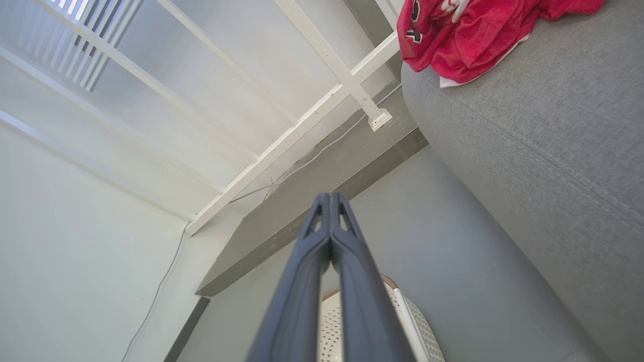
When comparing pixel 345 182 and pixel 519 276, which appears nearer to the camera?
pixel 519 276

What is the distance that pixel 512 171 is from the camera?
0.730ft

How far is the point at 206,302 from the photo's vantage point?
107.0 cm

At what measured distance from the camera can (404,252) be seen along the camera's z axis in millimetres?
572

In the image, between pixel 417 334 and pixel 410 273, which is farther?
pixel 410 273

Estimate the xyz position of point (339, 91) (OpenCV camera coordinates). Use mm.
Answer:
(55, -266, 731)

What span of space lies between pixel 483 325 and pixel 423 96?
1.270 ft

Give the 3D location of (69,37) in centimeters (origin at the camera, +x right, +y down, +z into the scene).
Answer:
(-69.7, -39.6, 63.0)

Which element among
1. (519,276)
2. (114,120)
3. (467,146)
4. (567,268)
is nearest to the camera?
(567,268)

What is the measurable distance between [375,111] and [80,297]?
3.890ft

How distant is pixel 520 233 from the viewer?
0.254m

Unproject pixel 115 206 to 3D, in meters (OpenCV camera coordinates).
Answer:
(-0.737, 0.095, 0.857)

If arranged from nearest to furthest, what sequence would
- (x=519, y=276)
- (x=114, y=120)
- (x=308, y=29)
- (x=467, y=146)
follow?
1. (x=467, y=146)
2. (x=519, y=276)
3. (x=308, y=29)
4. (x=114, y=120)

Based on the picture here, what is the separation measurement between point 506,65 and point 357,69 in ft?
1.698

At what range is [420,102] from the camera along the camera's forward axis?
377mm

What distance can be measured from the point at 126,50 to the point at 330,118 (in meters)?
0.759

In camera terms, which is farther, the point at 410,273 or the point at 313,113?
the point at 313,113

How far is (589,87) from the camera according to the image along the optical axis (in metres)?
0.170

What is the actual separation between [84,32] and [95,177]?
478mm

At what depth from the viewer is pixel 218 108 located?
3.205 ft

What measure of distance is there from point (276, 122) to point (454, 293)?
86.3 cm

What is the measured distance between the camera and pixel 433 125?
1.172 feet

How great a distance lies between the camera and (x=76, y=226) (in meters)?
0.792
